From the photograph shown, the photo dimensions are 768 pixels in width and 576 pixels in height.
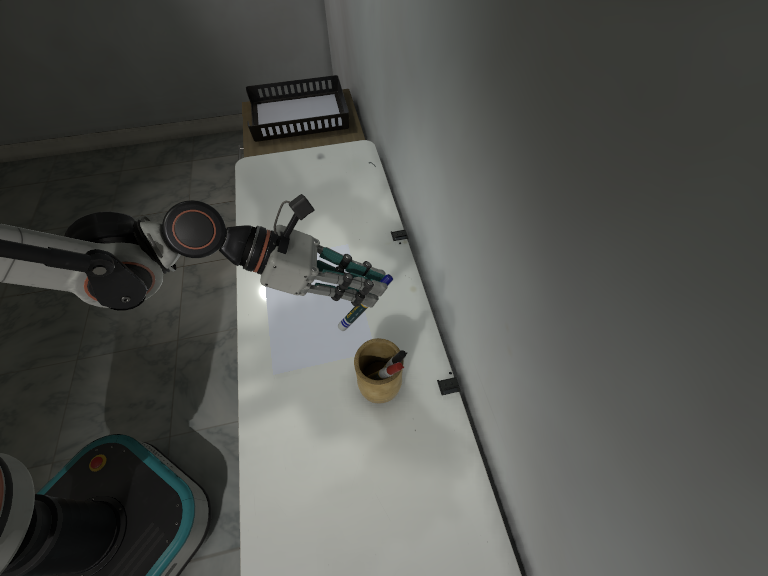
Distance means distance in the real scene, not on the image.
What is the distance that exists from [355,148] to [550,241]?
910 mm

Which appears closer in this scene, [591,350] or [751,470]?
[751,470]

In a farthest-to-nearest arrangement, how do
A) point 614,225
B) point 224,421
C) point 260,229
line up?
point 224,421 → point 260,229 → point 614,225

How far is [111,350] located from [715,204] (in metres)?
1.93

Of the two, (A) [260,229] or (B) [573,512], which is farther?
(A) [260,229]

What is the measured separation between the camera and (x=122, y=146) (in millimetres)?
2333

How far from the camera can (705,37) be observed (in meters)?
0.19

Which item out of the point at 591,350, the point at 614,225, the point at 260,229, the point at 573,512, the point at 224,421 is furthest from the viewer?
the point at 224,421

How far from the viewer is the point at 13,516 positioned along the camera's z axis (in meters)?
0.70

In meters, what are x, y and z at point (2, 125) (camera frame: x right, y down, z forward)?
(-2.122, -0.904, 2.108)

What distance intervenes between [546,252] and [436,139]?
34.3 cm

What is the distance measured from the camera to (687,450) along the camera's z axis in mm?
250

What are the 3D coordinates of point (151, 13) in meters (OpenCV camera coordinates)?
(-1.135, -1.340, 1.851)

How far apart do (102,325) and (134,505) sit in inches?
34.62

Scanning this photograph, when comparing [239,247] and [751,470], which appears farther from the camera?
[239,247]

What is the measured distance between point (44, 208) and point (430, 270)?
2312 mm

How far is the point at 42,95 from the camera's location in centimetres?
203.2

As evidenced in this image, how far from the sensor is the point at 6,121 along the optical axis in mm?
2096

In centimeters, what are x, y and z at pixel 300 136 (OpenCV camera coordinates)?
(-29.5, -53.6, 134.0)

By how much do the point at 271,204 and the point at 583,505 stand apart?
0.93 metres

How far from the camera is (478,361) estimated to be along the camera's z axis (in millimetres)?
633

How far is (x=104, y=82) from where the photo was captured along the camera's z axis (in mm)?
2047

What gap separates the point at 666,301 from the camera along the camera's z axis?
0.800 feet
